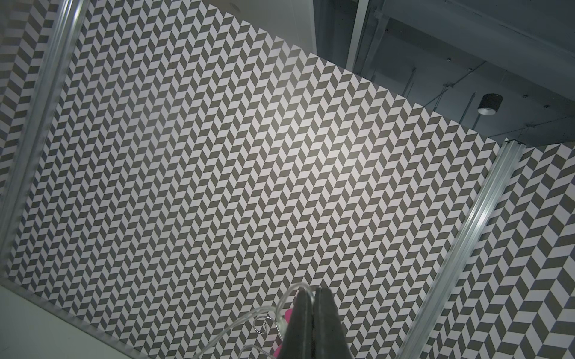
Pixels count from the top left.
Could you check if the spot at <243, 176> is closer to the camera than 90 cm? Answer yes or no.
yes
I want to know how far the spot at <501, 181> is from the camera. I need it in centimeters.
46.5 cm
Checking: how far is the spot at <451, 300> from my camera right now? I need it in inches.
18.6 in
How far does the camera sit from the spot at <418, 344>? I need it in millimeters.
493 mm
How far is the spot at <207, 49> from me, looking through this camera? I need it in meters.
0.531 m
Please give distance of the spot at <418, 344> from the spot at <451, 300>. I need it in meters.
0.132 m
